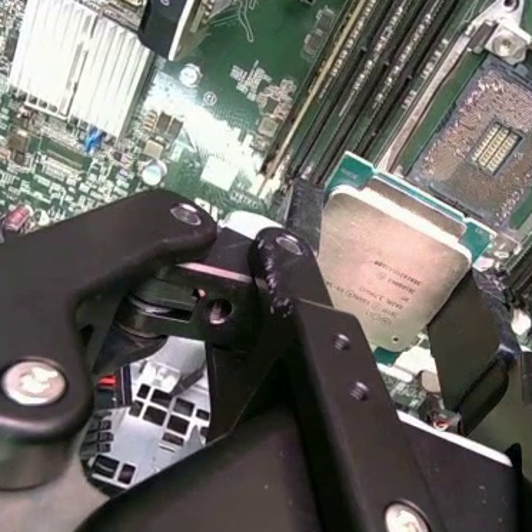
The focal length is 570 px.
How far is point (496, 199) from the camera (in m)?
0.246
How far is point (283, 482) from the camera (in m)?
0.068
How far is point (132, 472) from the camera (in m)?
0.270
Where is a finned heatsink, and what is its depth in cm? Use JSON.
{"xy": [82, 66], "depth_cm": 21.0}
